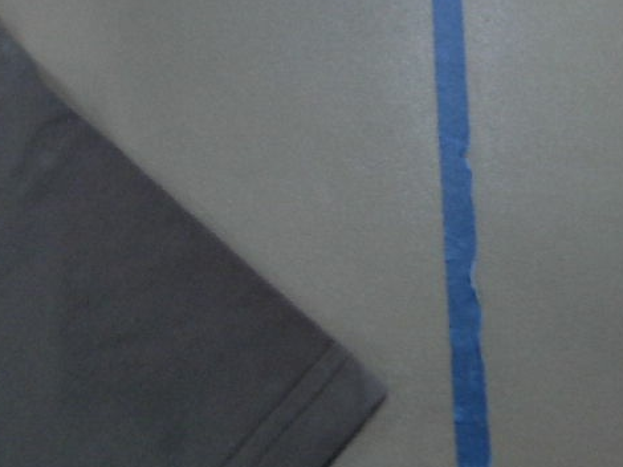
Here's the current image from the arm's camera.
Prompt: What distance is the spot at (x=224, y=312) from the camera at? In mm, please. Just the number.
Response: 202

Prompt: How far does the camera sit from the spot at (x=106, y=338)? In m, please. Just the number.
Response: 0.204

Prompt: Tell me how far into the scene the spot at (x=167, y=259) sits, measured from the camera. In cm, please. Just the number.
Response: 20.7

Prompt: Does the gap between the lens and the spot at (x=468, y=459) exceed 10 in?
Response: no

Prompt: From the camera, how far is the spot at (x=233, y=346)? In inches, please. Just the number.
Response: 7.8

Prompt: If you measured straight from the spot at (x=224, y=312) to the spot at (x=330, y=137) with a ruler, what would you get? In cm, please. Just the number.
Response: 6.9

